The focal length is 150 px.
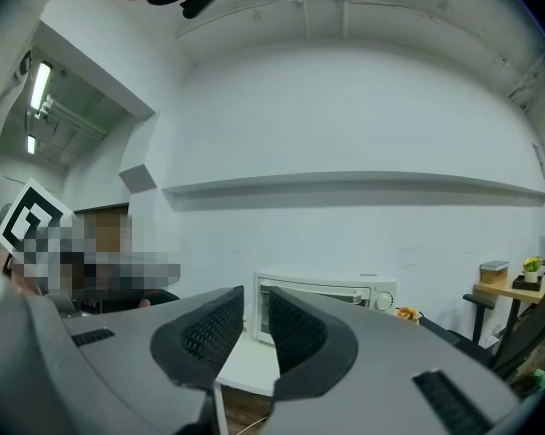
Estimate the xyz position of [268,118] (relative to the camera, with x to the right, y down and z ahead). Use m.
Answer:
(-0.013, -0.619, 0.848)

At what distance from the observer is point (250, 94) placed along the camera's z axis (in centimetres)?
91.4

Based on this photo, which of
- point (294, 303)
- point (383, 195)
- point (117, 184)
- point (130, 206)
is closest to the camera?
point (294, 303)

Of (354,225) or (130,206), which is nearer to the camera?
(354,225)

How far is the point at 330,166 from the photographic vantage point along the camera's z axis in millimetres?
737

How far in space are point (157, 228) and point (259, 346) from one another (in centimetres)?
97.7

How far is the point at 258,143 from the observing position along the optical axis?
0.832 metres

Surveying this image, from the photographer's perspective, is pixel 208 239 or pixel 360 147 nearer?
pixel 360 147

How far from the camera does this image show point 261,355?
376 millimetres

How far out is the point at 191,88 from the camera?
1090mm

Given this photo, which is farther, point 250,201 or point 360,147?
point 250,201

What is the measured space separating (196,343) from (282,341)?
0.167 feet

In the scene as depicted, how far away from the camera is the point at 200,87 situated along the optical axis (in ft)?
3.472

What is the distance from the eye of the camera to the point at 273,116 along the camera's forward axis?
846mm

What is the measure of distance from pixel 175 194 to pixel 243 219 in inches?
24.63

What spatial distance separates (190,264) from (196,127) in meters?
1.028

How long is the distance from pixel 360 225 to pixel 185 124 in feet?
4.762

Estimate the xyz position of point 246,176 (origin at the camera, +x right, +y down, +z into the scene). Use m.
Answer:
(-0.139, -0.227, 0.811)

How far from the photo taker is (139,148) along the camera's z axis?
833 millimetres

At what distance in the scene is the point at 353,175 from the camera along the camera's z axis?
76.2cm

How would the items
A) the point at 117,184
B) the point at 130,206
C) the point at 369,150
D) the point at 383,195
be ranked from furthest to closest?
the point at 117,184 → the point at 130,206 → the point at 383,195 → the point at 369,150

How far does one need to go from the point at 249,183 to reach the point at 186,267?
75.5 cm

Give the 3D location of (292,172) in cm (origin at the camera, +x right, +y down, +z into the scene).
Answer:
(10.3, -23.3, 76.8)
